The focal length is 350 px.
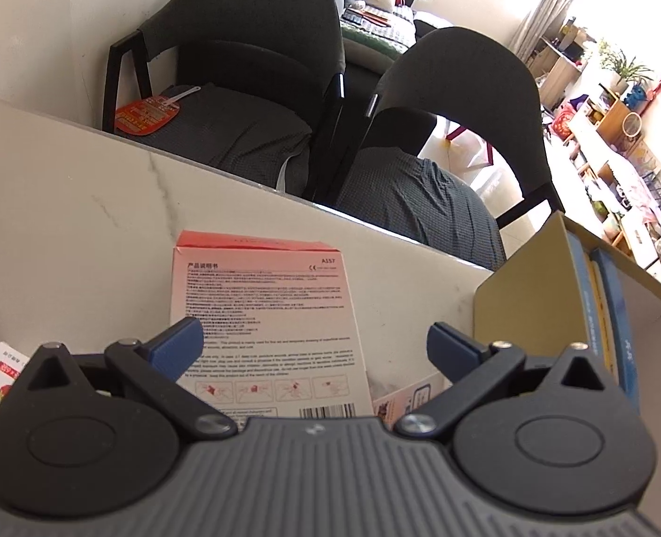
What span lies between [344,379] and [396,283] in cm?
12.3

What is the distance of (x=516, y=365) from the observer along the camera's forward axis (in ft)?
0.271

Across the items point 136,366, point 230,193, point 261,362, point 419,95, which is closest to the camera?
point 136,366

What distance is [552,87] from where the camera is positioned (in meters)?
3.076

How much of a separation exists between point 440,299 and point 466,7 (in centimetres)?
453.9

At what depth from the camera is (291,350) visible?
7.00 inches

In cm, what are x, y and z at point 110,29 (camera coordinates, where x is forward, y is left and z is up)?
(50.6, 47.1, 50.2)

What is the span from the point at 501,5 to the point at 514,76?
13.064 feet

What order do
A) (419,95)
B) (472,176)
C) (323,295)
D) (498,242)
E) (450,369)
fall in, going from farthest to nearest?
(472,176) > (498,242) > (419,95) > (323,295) > (450,369)

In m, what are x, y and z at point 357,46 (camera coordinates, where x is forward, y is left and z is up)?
(0.805, -0.080, 0.592)

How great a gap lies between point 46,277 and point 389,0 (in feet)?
9.123

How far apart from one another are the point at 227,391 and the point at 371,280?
0.152 meters

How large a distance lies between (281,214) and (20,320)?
22.1 cm

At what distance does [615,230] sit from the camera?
2.043m

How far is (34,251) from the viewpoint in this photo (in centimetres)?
19.1

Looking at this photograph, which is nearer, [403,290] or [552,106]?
[403,290]

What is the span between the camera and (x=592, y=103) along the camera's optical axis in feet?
7.761

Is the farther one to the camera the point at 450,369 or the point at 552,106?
the point at 552,106

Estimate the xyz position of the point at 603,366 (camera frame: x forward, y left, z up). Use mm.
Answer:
(72, -75, -29)

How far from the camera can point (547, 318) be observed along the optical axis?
188 mm

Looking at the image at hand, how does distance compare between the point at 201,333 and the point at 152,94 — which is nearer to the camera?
the point at 201,333

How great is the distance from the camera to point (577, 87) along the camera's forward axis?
110.02 inches

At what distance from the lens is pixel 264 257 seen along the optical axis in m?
0.202
